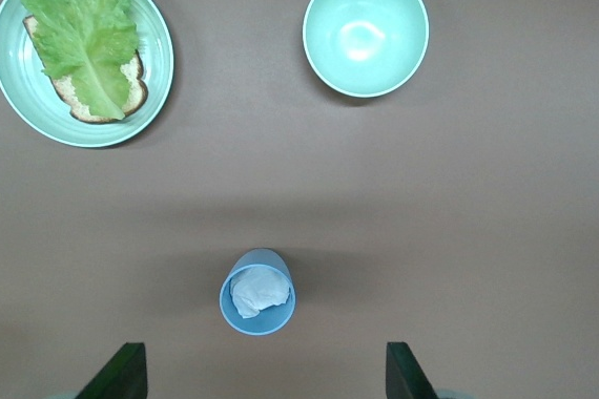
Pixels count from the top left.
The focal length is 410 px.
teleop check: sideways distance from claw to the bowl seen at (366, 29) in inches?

right 3.7 in

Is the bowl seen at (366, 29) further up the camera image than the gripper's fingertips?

yes

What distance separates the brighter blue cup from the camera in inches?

17.9 in

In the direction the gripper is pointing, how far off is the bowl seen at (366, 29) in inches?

12.9 in

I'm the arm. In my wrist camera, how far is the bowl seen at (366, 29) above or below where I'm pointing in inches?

up 9.0 in

